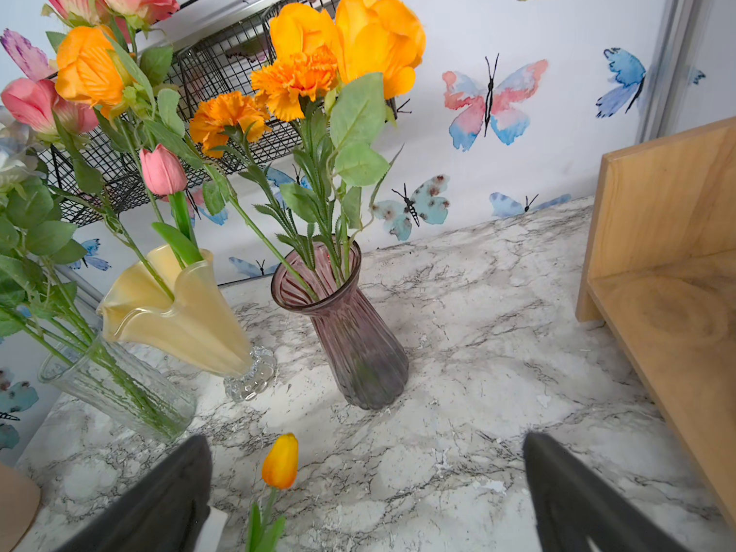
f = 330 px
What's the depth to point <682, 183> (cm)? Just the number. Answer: 30.2
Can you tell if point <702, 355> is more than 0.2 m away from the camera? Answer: Yes.
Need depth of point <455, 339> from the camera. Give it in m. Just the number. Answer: 0.471
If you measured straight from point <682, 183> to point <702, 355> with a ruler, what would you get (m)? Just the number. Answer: 0.147
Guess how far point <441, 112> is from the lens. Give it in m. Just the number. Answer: 0.505
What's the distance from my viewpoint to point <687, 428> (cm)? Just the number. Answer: 27.3
